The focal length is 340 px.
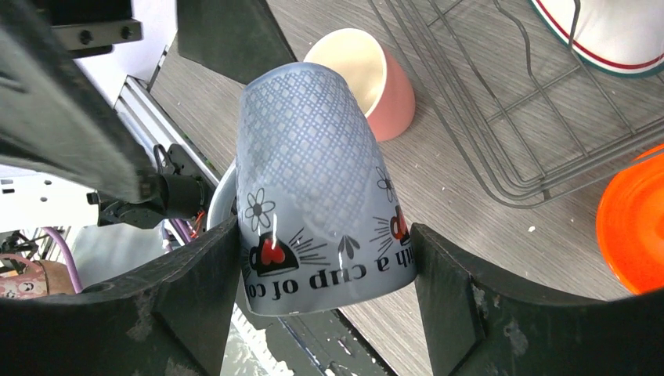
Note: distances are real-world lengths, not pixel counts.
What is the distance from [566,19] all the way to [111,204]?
45.3 centimetres

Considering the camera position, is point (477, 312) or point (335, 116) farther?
point (335, 116)

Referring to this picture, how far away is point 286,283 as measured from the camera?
10.9 centimetres

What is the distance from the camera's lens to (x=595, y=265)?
258 mm

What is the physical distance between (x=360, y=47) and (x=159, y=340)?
0.253 m

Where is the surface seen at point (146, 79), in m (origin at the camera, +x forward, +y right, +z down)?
(0.645, -0.359, -0.211)

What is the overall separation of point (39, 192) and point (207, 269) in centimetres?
33.6

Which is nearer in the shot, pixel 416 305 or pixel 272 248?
pixel 272 248

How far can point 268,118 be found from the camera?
0.130 metres

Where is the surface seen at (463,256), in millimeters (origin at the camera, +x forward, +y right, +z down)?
(100, 38, 20)

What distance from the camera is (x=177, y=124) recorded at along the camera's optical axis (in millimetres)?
543

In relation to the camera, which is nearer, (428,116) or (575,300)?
(575,300)

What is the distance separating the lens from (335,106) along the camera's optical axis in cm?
13.5

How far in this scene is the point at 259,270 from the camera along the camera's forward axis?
0.114 m

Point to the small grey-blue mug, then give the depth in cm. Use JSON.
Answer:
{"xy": [305, 141], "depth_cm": 12.4}

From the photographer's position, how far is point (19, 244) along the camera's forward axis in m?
0.782

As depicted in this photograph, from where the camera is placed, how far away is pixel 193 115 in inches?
20.59

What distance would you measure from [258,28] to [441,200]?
0.761ft
